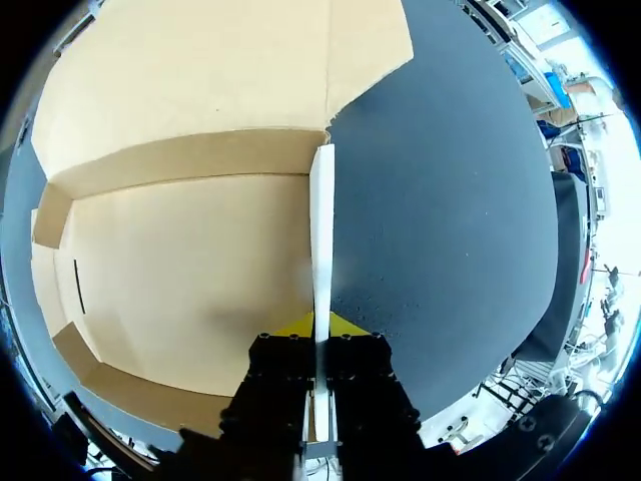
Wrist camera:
How much farther off is point (459, 378) than point (378, 147)?
Answer: 0.025 m
From this vantage point, how far off is point (419, 316)?
Answer: 0.123 m
how far point (417, 358) from point (419, 316)
Answer: 0.036 m
What's the range from the camera to point (490, 195)?
Answer: 0.137 m
From point (378, 147), how far is point (490, 195)?
Answer: 0.115 m
If I'm looking through this camera, how far away is point (402, 236)?
Answer: 0.119 m
